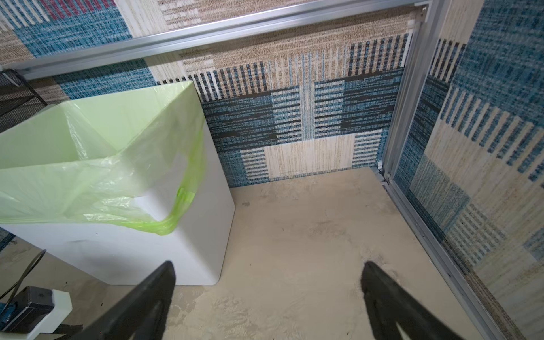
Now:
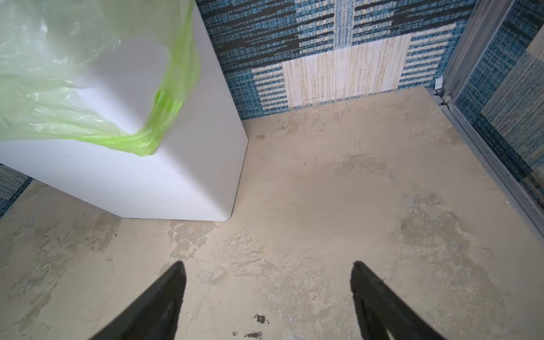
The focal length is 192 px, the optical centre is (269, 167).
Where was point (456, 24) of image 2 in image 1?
[382, 129]
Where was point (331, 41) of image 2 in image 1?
[300, 135]
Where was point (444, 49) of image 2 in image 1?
[378, 143]
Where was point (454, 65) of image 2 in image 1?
[387, 153]
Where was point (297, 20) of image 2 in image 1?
[275, 122]
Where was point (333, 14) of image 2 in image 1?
[300, 120]
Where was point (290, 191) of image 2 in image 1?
[271, 254]
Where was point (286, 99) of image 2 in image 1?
[267, 171]
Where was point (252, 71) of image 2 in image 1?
[241, 152]
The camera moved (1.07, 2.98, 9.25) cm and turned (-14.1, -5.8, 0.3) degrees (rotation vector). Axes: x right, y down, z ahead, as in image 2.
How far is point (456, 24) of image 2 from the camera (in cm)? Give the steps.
Match in image 1: (382, 129)
Lens distortion: small, but non-square pixels can throw off triangulation
Estimated depth ≈ 34.6 cm
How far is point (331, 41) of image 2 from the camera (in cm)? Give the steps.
Match in image 1: (300, 135)
Lens distortion: small, but non-square pixels can throw off triangulation
Estimated depth ≈ 37.9 cm
